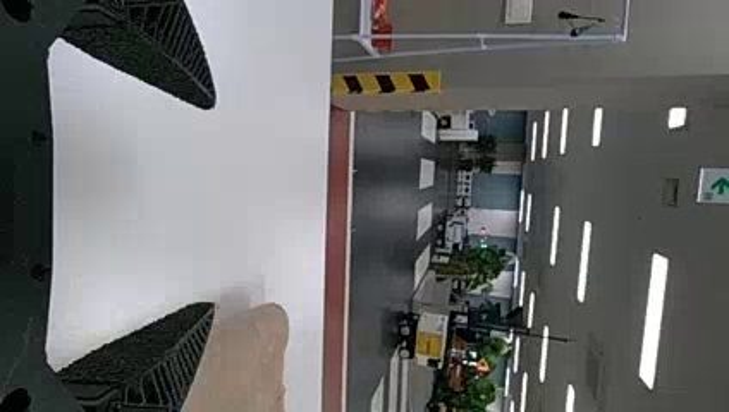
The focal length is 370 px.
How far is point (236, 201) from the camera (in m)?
0.379
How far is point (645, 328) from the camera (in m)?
3.589
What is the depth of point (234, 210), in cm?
37.6
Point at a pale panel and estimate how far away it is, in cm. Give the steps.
Position in the image: (714, 184)
Edge pixels: (712, 169), (712, 203)
Apparent size = 203 − 169 = 34 px
Actual size ≈ 22.4 cm
Depth = focal length × actual size ÷ apparent size = 370 × 22.4 ÷ 34 = 243.8 cm
